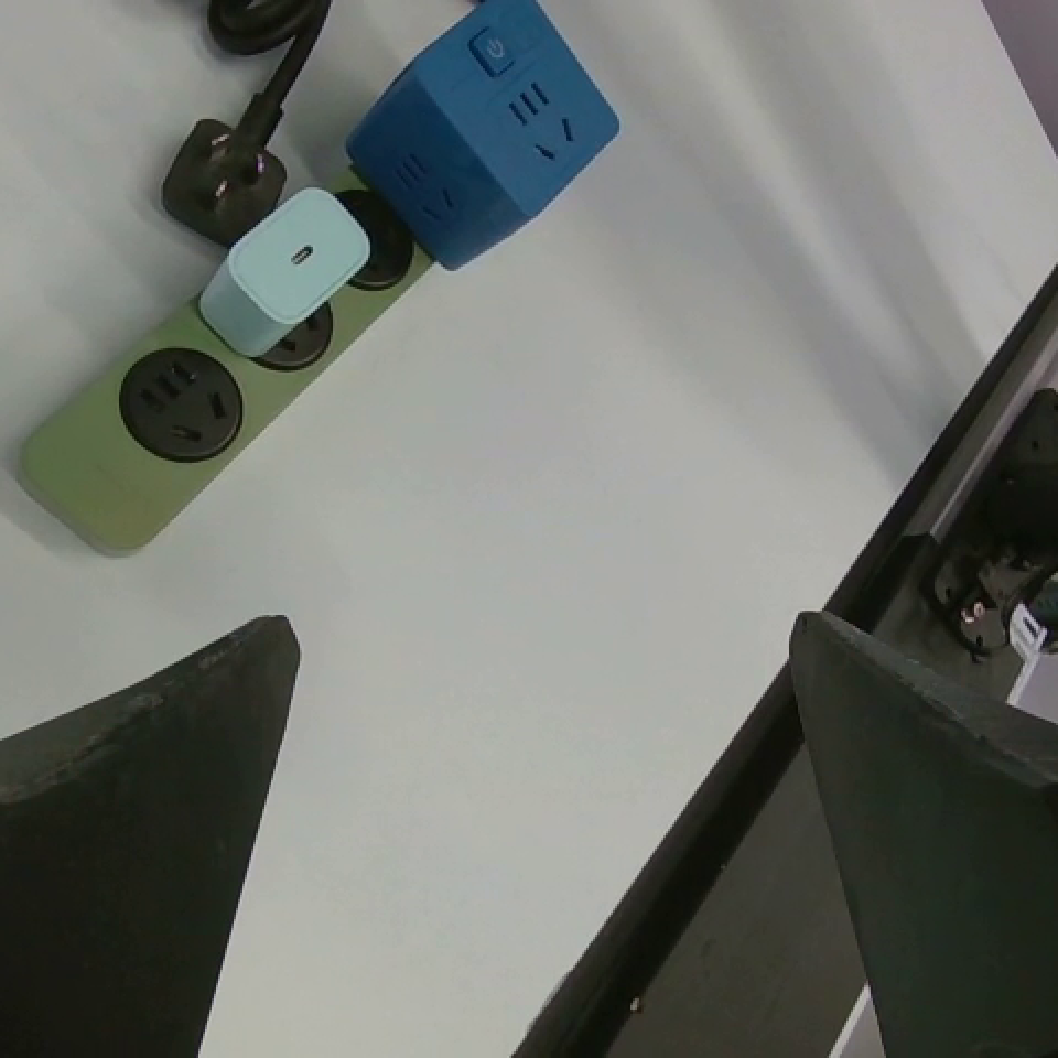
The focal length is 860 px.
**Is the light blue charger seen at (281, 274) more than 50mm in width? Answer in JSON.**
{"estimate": false}

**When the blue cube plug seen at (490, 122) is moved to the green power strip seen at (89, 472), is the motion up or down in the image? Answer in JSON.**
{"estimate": "down"}

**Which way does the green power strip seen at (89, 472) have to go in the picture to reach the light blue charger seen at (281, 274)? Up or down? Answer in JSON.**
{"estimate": "up"}

